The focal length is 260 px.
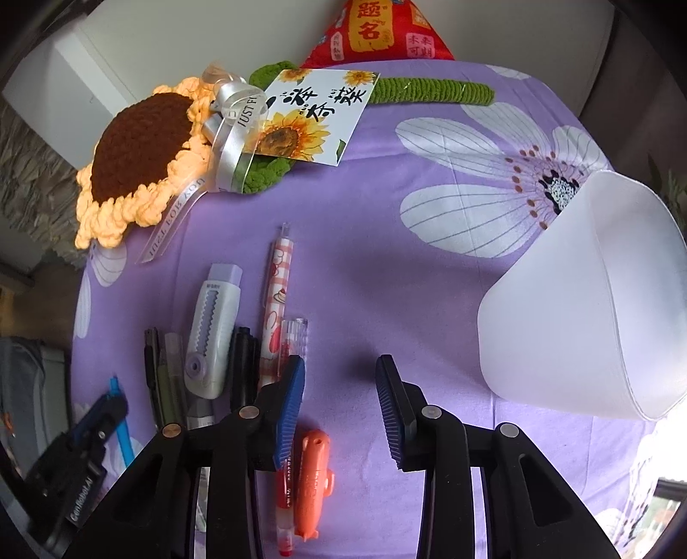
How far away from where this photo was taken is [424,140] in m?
0.162

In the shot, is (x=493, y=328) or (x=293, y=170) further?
(x=293, y=170)

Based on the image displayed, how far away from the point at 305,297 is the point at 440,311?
7.2cm

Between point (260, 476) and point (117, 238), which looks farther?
point (117, 238)

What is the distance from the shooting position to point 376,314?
0.134 m

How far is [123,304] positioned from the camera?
6.65 inches

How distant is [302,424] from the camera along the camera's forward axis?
4.86 inches

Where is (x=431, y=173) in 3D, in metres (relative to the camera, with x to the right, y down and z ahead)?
(0.059, -0.079, 0.154)

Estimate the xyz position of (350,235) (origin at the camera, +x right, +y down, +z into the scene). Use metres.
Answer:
(0.005, -0.034, 0.150)

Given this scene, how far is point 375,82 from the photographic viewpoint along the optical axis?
0.505 feet

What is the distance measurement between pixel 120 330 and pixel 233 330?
0.124 meters

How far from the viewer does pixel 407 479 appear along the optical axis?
0.106 meters

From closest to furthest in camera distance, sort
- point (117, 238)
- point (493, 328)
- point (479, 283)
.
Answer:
point (493, 328), point (479, 283), point (117, 238)

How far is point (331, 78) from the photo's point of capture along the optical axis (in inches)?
6.28

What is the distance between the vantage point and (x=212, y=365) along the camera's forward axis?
0.126 metres

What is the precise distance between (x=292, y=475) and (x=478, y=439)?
9.6 cm

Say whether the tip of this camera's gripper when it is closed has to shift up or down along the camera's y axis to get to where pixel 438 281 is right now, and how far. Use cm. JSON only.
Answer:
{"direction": "up", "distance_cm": 4.3}

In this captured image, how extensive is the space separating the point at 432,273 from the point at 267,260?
3.76 inches

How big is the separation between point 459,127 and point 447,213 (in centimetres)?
8.9

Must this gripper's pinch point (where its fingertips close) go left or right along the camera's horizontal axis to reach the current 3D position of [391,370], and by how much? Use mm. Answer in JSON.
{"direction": "right", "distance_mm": 18}

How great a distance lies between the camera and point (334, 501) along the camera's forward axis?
10.7 centimetres

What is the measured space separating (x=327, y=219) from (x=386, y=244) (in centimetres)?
3.9

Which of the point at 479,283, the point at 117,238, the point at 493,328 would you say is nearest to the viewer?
the point at 493,328

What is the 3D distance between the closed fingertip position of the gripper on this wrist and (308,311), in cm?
3.5

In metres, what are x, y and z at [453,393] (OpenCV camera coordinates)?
(0.055, 0.049, 0.116)

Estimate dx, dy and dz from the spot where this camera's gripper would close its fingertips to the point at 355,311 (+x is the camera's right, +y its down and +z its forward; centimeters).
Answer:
(0.6, -2.7, 0.7)
